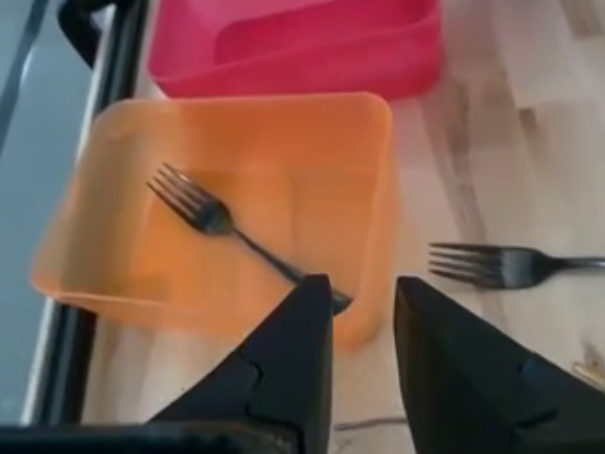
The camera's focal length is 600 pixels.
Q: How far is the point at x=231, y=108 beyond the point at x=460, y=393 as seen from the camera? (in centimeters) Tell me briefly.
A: 28.2 centimeters more distance.
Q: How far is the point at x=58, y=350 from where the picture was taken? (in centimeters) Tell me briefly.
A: Roughly 35.5 centimeters.
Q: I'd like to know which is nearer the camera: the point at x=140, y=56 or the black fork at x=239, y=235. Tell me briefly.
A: Pretty sure it's the black fork at x=239, y=235.
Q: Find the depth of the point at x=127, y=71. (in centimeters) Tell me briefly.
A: About 46.5 centimeters from the camera.
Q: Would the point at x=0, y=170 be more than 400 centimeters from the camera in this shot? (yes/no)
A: No.
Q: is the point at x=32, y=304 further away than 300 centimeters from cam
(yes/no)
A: No.
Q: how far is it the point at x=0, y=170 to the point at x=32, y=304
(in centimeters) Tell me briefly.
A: My estimate is 49.4 centimeters.
